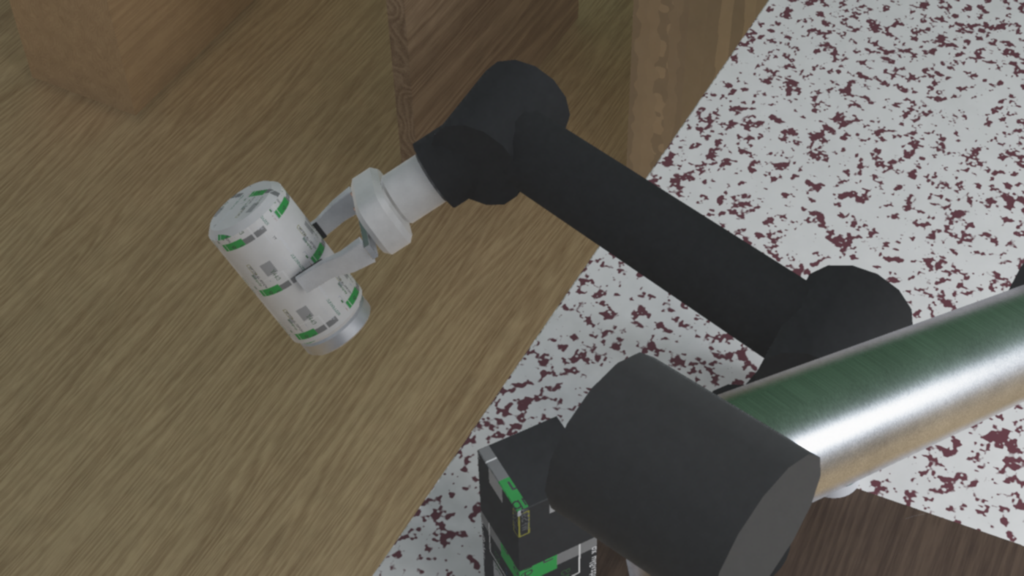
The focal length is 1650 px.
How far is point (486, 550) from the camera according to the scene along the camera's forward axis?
1355mm

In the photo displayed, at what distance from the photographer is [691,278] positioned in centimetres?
125.5

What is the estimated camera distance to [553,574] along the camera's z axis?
131.0 centimetres

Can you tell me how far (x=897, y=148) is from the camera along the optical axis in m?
1.77

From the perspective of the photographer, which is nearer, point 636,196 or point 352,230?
point 636,196

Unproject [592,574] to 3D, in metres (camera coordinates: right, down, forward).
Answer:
(0.066, 0.233, 1.341)

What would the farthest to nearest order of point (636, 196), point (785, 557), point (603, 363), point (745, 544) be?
point (603, 363) → point (785, 557) → point (636, 196) → point (745, 544)

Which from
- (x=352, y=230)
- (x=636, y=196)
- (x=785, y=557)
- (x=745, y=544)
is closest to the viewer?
(x=745, y=544)

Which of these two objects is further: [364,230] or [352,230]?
[352,230]

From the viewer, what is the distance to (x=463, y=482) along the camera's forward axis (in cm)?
148.2

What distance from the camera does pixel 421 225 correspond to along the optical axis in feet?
8.71

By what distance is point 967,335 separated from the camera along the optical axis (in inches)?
33.54

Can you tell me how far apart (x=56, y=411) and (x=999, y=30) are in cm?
141.1

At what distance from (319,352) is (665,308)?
0.36 m

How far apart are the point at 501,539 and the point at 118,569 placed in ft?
3.54

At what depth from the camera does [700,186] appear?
5.691 feet

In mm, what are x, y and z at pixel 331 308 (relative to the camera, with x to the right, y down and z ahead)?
(-158, 18, 1444)

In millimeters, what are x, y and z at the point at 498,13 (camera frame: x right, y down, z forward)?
(-22, -445, 2672)

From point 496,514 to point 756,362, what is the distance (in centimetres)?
39.1

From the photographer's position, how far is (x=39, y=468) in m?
2.34

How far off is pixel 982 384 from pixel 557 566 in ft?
1.75

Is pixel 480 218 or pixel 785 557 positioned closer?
pixel 785 557

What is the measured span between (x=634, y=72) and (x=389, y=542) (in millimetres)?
824
